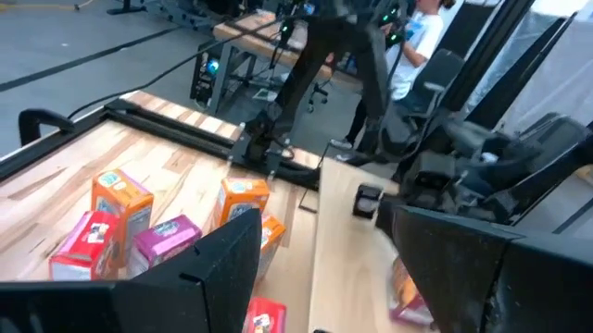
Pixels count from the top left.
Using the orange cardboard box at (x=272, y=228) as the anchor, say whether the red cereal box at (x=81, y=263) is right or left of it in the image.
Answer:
Left
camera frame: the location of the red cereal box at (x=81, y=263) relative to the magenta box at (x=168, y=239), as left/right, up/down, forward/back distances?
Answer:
3 in to the left, 0 in down, 2 in back
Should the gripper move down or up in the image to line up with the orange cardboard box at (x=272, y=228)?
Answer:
Down
